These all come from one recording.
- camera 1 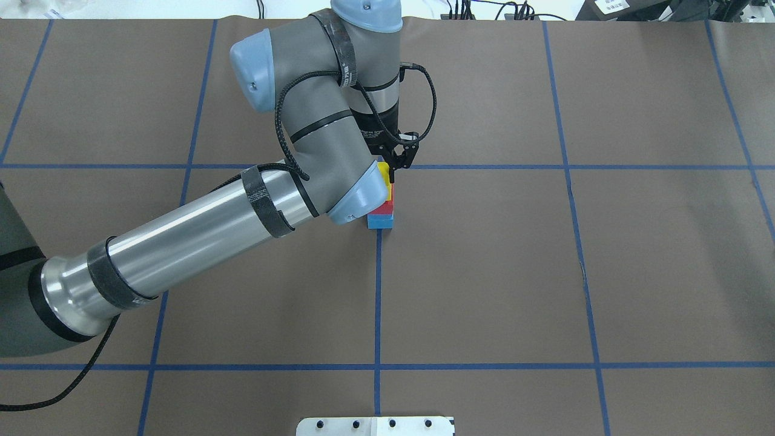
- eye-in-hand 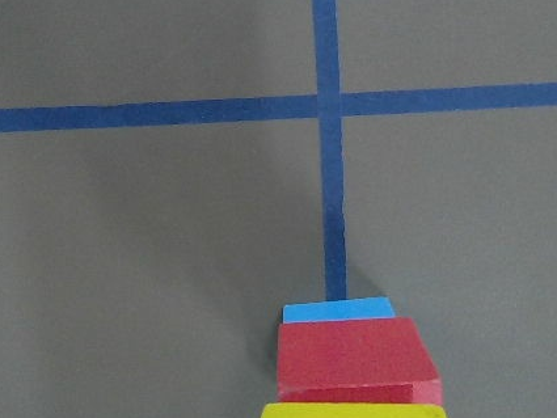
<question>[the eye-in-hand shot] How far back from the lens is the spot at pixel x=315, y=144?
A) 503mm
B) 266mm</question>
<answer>B) 266mm</answer>
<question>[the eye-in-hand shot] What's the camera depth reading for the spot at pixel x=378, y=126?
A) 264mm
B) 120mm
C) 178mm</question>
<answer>A) 264mm</answer>
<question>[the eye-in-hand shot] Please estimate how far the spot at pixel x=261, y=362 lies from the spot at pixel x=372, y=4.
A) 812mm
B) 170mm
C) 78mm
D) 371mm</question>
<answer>B) 170mm</answer>
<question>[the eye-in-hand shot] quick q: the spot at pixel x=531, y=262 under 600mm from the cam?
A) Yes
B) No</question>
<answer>A) Yes</answer>
